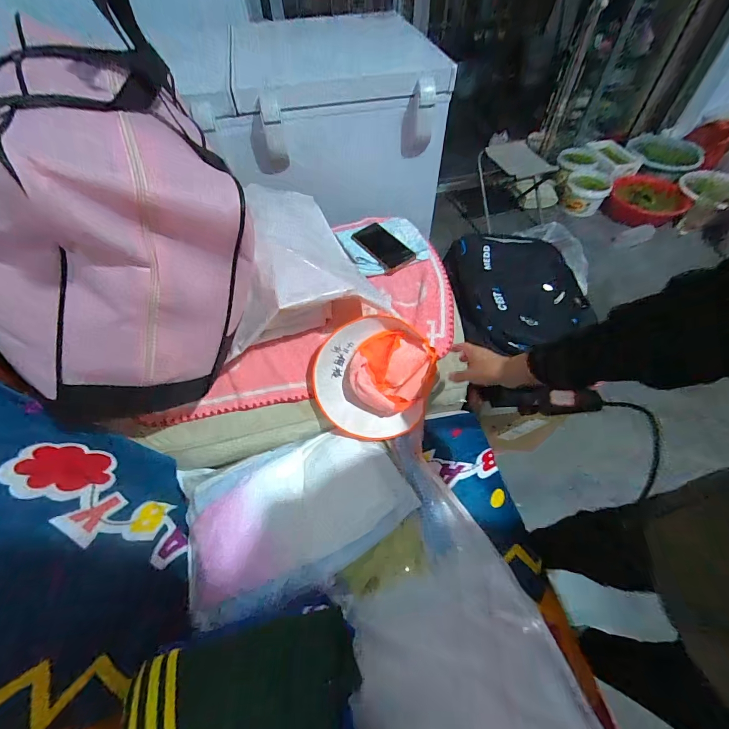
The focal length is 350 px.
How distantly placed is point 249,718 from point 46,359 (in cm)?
50.0

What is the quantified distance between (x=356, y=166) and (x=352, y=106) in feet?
0.749

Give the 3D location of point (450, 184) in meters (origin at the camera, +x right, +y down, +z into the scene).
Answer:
(0.499, -1.047, 2.024)

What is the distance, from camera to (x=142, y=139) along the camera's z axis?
354 millimetres

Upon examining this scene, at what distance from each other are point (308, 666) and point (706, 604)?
49.5 centimetres

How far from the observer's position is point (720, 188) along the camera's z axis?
1745 mm

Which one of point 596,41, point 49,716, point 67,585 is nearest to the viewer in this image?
point 49,716

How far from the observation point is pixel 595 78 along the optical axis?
1.968m

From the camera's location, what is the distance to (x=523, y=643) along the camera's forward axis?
0.553m

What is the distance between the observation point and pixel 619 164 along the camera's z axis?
195.4 cm

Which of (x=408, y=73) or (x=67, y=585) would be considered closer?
(x=67, y=585)

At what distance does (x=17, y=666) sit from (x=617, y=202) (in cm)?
254.0

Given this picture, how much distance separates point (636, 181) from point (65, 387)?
2556 millimetres

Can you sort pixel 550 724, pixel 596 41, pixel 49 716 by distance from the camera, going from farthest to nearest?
pixel 596 41 → pixel 550 724 → pixel 49 716

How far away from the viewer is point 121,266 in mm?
371

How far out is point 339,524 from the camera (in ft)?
2.010

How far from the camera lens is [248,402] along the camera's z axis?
686 mm

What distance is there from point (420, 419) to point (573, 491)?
68.0 cm

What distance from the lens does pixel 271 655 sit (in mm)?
481

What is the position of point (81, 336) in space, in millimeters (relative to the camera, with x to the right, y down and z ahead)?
(-329, -33, 405)

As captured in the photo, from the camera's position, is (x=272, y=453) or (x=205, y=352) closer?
(x=205, y=352)

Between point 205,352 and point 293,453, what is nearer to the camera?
point 205,352

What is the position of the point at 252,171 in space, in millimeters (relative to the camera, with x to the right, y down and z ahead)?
(-289, -500, 901)
